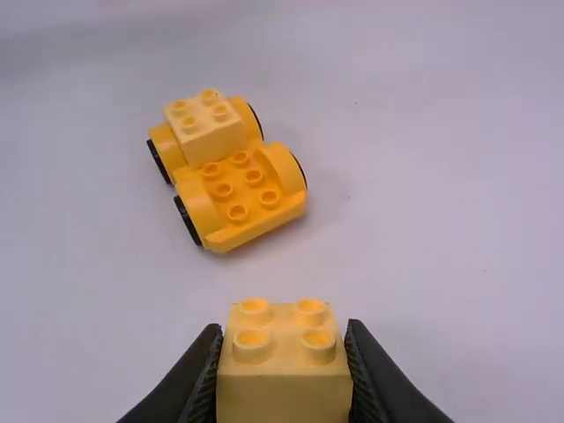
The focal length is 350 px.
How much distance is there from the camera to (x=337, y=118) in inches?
8.92

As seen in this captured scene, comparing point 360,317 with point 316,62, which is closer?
point 360,317

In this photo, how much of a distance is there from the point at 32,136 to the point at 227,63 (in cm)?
15.2

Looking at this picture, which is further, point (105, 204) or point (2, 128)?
point (2, 128)

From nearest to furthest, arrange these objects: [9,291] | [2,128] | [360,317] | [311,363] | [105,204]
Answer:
1. [311,363]
2. [360,317]
3. [9,291]
4. [105,204]
5. [2,128]

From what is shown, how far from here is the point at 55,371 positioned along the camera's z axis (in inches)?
5.57

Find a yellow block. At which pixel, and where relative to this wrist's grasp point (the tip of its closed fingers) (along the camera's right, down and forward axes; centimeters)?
[284, 365], offset (0.0, -0.1, -1.6)

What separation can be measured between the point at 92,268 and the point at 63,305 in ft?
0.068

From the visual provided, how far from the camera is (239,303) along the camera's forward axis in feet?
0.330

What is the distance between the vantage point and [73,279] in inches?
6.58

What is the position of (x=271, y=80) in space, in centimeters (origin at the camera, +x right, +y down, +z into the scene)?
(-0.8, -10.1, 25.8)

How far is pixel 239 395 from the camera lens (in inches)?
3.05

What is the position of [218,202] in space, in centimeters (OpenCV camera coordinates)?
(-3.0, -0.6, 16.1)

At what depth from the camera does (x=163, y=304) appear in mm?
156

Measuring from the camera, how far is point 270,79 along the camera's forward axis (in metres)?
0.259

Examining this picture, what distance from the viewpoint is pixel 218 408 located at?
79mm

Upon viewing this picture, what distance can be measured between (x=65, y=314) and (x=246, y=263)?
85 mm

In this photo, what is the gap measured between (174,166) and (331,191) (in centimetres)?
8.4
